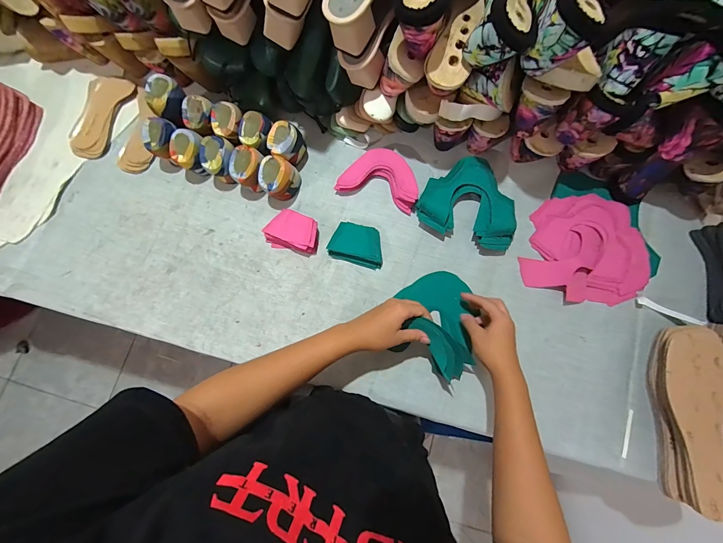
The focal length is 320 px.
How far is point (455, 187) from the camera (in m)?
0.537
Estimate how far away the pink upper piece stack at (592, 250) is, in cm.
55.0
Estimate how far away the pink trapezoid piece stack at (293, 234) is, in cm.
55.4
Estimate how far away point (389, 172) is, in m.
0.560
